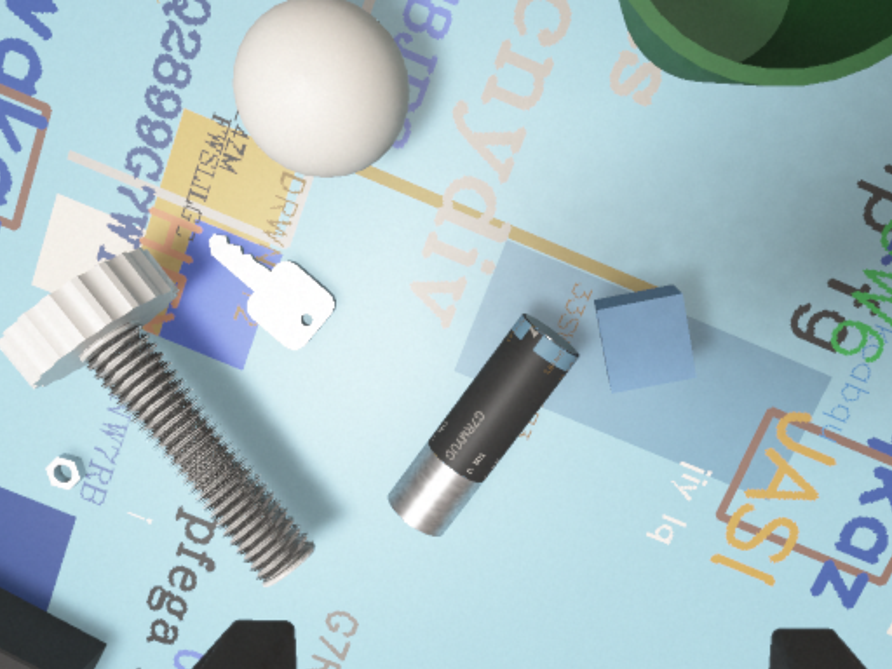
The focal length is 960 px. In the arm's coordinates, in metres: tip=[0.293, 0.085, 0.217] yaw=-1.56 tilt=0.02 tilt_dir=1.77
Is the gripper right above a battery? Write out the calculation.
Battery: at (481, 425)
Going straight down, the gripper lands at: (546, 414)
Offset right in the image ≈ -0.019 m
Offset up in the image ≈ 0.001 m
Image right, in the arm's axes = (cos(yaw), sin(yaw)) = (cos(-1.56), sin(-1.56)) = (0.011, -1.000)
Image up, in the arm's axes = (-sin(yaw), cos(yaw)) = (1.000, 0.011)
Move = offset right × image right + offset up × image up = -0.019 × (0.011, -1.000) + 0.001 × (1.000, 0.011) = (0.001, 0.019) m
Goal = tip + move = (0.293, 0.085) + (0.001, 0.019) = (0.294, 0.104) m
Length of the move = √(0.001² + 0.019²) = 0.019 m
Lined up (within 0.02 m)? 0.019 < 0.02, so yes
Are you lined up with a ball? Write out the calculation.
Ball: at (321, 87)
Going straight down, the gripper lands at: (546, 414)
Offset right in the image ≈ -0.056 m
Offset up in the image ≈ 0.092 m
Image right, in the arm's axes = (cos(yaw), sin(yaw)) = (cos(-1.56), sin(-1.56)) = (0.011, -1.000)
Image up, in the arm's axes = (-sin(yaw), cos(yaw)) = (1.000, 0.011)
Move = offset right × image right + offset up × image up = -0.056 × (0.011, -1.000) + 0.092 × (1.000, 0.011) = (0.091, 0.057) m
Goal = tip + move = (0.293, 0.085) + (0.091, 0.057) = (0.384, 0.142) m
Length of the move = √(0.091² + 0.057²) = 0.107 m
Lined up (within 0.02 m)? 0.107 ≥ 0.02, so no
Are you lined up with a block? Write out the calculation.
Block: at (645, 338)
Going straight down, the gripper lands at: (546, 414)
Offset right in the image ≈ 0.027 m
Offset up in the image ≈ 0.028 m
Image right, in the arm's axes = (cos(yaw), sin(yaw)) = (cos(-1.56), sin(-1.56)) = (0.011, -1.000)
Image up, in the arm's axes = (-sin(yaw), cos(yaw)) = (1.000, 0.011)
Move = offset right × image right + offset up × image up = 0.027 × (0.011, -1.000) + 0.028 × (1.000, 0.011) = (0.028, -0.027) m
Goal = tip + move = (0.293, 0.085) + (0.028, -0.027) = (0.321, 0.058) m
Length of the move = √(0.028² + (-0.027)²) = 0.039 m
Lined up (within 0.02 m)? 0.039 ≥ 0.02, so no
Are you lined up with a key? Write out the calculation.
Key: at (277, 293)
Going straight down, the gripper lands at: (546, 414)
Offset right in the image ≈ -0.082 m
Offset up in the image ≈ 0.037 m
Image right, in the arm's axes = (cos(yaw), sin(yaw)) = (cos(-1.56), sin(-1.56)) = (0.011, -1.000)
Image up, in the arm's axes = (-sin(yaw), cos(yaw)) = (1.000, 0.011)
Move = offset right × image right + offset up × image up = -0.082 × (0.011, -1.000) + 0.037 × (1.000, 0.011) = (0.036, 0.082) m
Goal = tip + move = (0.293, 0.085) + (0.036, 0.082) = (0.329, 0.167) m
Length of the move = √(0.036² + 0.082²) = 0.090 m
Lined up (within 0.02 m)? 0.090 ≥ 0.02, so no
